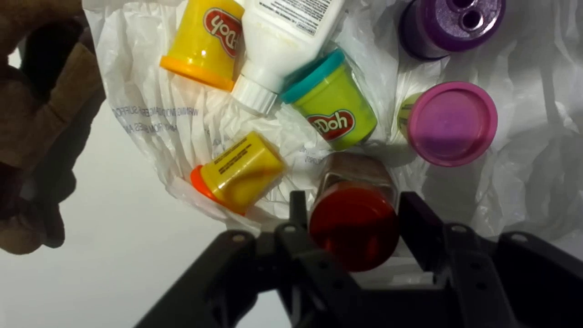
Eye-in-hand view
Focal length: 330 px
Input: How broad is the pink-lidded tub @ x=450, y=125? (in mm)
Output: roughly 53 mm
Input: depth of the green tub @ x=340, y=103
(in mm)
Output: The depth is 215 mm.
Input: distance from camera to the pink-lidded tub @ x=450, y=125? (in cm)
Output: Approximately 20.4 cm.
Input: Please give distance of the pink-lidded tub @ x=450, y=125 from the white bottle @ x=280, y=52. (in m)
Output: About 0.116 m apart.
